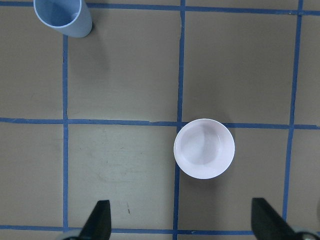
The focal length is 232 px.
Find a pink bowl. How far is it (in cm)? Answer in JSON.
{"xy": [204, 148], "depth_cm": 49.6}
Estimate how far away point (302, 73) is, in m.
0.490
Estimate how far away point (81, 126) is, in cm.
49.3
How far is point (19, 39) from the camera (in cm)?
48.0
